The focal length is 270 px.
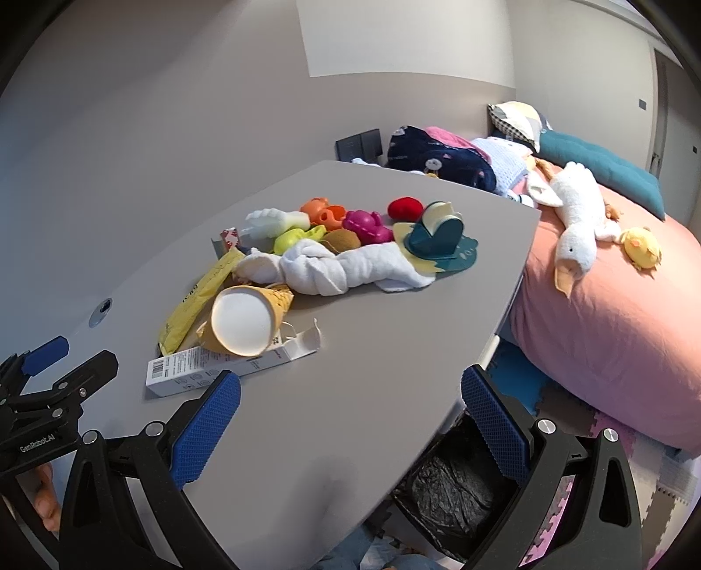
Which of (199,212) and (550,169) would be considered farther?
(550,169)

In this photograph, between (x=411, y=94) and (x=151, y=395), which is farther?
(x=411, y=94)

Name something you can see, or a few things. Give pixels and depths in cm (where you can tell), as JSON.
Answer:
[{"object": "box", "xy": [210, 366], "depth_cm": 18.7}, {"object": "knotted white towel", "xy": [333, 268], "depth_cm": 24.3}, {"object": "wrapper", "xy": [197, 298], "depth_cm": 23.1}, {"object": "plush goose", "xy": [574, 215], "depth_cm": 65.5}, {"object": "pink cover", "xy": [614, 307]}, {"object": "black liner", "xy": [451, 487], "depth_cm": 62.6}]

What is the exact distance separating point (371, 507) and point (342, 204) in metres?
0.387

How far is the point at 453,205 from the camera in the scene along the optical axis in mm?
364

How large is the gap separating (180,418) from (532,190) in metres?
1.126

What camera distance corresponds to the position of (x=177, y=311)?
9.25 inches

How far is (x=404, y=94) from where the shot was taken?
0.684m

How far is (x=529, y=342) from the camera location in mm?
766

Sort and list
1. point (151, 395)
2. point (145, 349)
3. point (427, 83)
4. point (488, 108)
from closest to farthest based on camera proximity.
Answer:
point (151, 395), point (145, 349), point (427, 83), point (488, 108)

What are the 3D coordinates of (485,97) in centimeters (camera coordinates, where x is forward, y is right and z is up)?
(116.8, 82.9, 121.2)

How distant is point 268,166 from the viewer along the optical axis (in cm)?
50.0

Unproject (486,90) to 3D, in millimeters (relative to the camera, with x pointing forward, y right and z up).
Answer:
(1151, 848, 1274)

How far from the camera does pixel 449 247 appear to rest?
264 millimetres

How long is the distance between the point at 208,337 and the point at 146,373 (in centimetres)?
13.4

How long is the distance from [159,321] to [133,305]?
9.3cm

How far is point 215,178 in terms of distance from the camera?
1.393 feet

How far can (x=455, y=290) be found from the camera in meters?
0.246
